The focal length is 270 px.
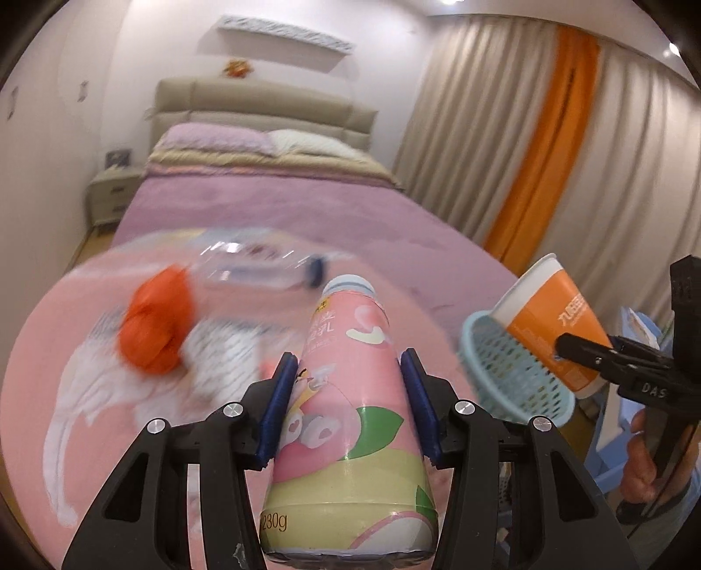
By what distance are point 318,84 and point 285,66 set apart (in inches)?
13.65

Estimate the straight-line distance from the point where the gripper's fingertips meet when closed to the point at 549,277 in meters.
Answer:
0.16

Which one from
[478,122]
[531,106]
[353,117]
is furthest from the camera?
[353,117]

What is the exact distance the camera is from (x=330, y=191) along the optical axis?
1.43 meters

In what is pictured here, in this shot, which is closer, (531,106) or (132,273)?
(132,273)

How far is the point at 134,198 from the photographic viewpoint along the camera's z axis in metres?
0.84

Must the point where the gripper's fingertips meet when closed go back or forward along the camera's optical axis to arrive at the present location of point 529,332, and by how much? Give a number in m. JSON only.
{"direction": "forward", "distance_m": 0.038}

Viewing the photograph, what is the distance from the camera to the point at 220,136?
1254 millimetres

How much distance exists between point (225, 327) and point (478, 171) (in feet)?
7.07

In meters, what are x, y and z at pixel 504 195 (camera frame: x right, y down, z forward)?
(1.125, -0.700, 1.660)

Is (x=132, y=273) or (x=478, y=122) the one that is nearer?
(x=132, y=273)

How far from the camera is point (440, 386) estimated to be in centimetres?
8.7

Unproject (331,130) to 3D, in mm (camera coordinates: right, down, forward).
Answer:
(-165, -1363, 1989)

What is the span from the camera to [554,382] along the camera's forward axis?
40.1 cm

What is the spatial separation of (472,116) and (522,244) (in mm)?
1145

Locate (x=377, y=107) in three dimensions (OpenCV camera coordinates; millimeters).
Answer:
(248, -1781, 2175)

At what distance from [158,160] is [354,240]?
115.2 cm

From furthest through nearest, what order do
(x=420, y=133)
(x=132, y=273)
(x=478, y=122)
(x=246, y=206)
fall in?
(x=420, y=133)
(x=478, y=122)
(x=246, y=206)
(x=132, y=273)

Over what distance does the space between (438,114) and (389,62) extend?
0.73 metres

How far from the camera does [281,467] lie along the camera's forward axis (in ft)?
0.22

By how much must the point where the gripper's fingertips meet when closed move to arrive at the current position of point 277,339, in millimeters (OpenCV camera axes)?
(-78, 16, 144)

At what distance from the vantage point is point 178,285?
21.3 cm

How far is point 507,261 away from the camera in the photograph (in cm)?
172.7

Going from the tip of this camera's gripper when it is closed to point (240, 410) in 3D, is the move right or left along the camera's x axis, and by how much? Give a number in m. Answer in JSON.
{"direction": "left", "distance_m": 0.033}

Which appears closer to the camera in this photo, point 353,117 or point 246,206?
point 246,206

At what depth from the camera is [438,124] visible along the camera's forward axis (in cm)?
203.0

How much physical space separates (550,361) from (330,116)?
2343 mm
